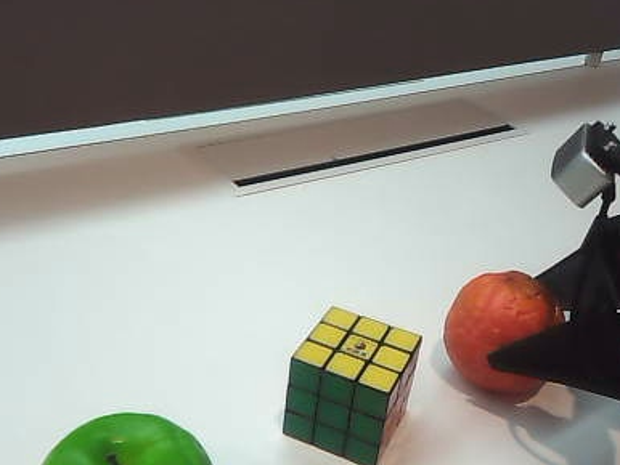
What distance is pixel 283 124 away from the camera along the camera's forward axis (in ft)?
2.649

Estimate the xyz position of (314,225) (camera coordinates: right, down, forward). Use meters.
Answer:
(0.003, -0.006, 0.626)

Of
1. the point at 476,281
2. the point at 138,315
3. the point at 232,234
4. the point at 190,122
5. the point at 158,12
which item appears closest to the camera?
the point at 476,281

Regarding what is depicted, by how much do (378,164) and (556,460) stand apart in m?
0.392

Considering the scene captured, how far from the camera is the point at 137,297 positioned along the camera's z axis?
511mm

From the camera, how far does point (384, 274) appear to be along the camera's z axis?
56.9 centimetres

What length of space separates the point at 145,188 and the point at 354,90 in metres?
0.358

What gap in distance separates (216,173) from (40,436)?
34.7 cm

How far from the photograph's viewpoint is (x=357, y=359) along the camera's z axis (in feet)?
1.264

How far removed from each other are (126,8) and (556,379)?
48.7cm

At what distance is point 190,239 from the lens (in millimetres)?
585

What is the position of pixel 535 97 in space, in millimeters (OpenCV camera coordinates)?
(293, -175, 973)

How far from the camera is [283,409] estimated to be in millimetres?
429

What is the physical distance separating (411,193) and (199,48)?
250mm

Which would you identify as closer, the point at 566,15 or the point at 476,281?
the point at 476,281

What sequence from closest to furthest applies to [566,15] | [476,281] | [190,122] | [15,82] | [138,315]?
[476,281]
[138,315]
[15,82]
[190,122]
[566,15]

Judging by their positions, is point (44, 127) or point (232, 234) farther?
point (44, 127)

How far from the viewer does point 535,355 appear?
1.333 ft

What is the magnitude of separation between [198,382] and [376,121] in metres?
0.481

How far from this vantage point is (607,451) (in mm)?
426

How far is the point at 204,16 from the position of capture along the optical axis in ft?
2.337

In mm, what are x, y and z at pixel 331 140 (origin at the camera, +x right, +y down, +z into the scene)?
(23, -98, 785)

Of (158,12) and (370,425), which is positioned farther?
(158,12)
